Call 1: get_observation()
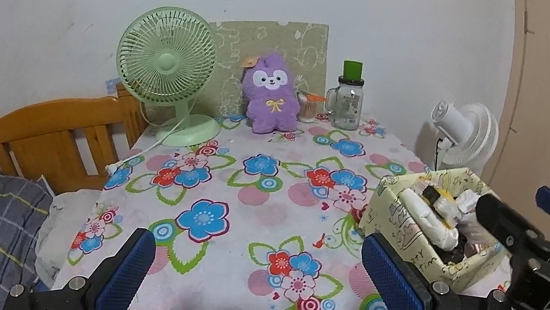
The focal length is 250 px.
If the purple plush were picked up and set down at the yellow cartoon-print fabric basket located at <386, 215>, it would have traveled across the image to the right.
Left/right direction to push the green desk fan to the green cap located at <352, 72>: right.
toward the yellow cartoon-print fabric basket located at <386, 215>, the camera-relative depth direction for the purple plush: closer
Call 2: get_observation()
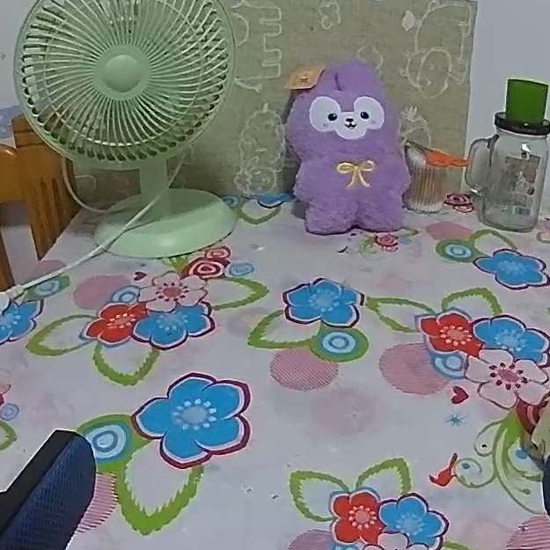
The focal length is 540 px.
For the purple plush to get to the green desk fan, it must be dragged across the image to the left.
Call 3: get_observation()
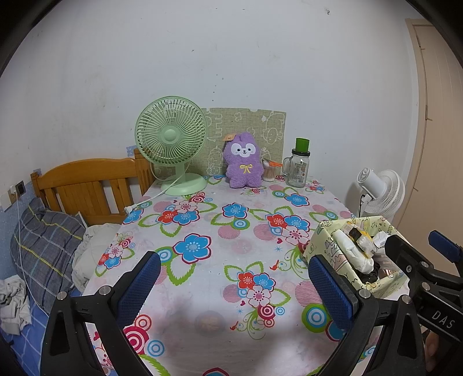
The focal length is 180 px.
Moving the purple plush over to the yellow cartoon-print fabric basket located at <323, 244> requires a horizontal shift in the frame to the right.
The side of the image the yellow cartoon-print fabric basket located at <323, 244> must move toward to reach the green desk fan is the left.
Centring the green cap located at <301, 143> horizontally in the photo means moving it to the left.
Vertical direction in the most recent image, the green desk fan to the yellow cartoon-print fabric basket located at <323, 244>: down.
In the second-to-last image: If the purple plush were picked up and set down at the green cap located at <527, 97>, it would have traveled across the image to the right.
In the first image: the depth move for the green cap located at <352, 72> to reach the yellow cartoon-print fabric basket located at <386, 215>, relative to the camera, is closer
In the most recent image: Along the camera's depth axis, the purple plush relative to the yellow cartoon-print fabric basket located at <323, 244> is farther.
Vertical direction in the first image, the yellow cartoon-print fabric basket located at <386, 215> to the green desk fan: up.
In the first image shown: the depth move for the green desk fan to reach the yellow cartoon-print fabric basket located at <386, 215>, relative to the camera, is closer
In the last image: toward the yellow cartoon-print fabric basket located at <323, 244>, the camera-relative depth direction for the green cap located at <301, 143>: closer
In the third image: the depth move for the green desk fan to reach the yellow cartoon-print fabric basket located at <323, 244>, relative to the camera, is closer
